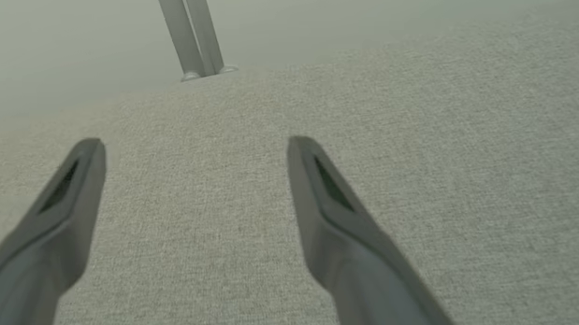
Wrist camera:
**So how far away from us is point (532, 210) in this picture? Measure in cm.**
26 centimeters

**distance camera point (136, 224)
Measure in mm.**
293 millimeters

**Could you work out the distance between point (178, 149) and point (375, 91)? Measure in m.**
0.16 meters

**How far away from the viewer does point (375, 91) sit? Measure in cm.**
37 centimeters

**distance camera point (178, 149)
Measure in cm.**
35 centimeters

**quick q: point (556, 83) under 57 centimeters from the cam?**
yes

